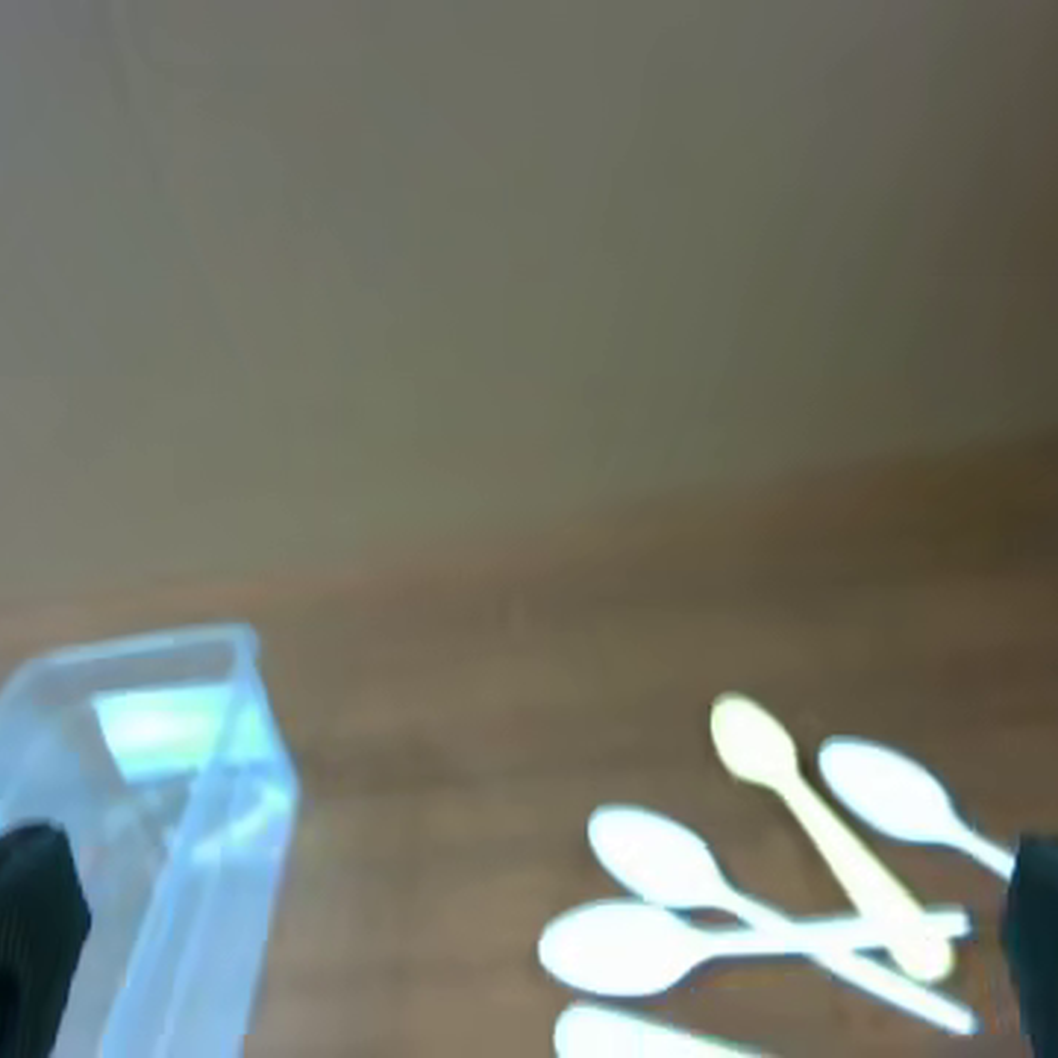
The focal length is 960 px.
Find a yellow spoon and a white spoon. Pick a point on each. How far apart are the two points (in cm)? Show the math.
Yellow spoon: pixel (756, 745), depth ≈ 47.6 cm
White spoon: pixel (886, 789), depth ≈ 44.0 cm
Offset in the image plane ≈ 5.3 cm
Depth offset = 47.6 − 44.0 = 3.6 cm
Straight-line distance = √(offset in the image plane² + depth offset²) = √(5.3² + 3.6²) = 6.4 cm
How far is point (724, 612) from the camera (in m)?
0.566
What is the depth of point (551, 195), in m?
0.548
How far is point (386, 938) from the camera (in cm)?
42.9
